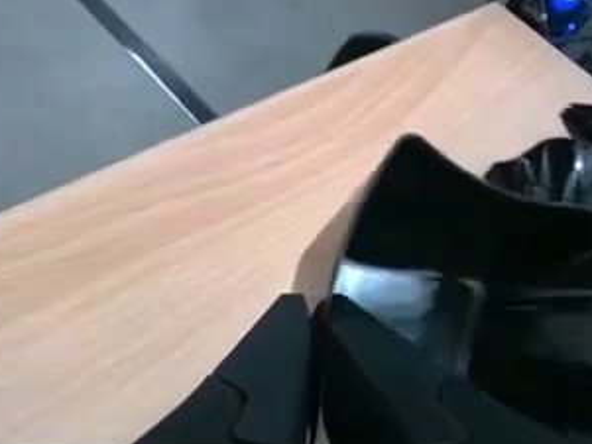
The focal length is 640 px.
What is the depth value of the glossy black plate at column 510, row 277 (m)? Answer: Around 0.142 m.
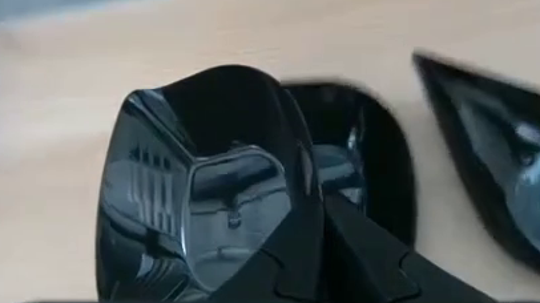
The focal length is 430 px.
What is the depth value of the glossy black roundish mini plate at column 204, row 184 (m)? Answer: Around 0.135 m.
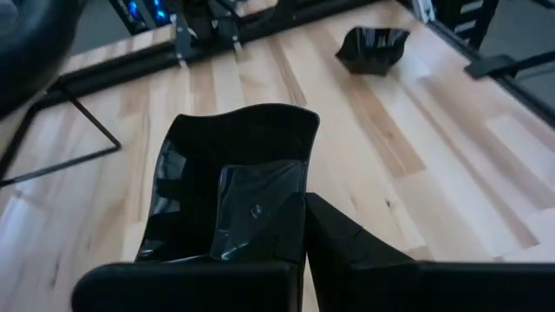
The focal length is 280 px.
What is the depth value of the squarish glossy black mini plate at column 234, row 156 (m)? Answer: Around 0.144 m.
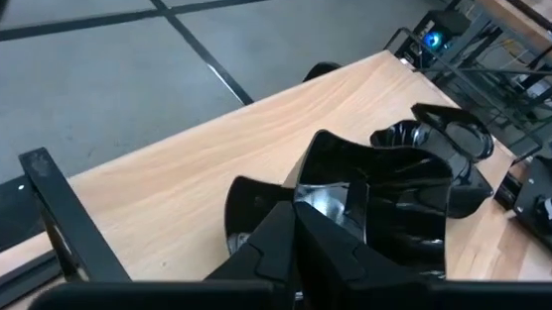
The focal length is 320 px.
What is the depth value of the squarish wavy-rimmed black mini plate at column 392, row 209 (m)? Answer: Around 0.141 m.
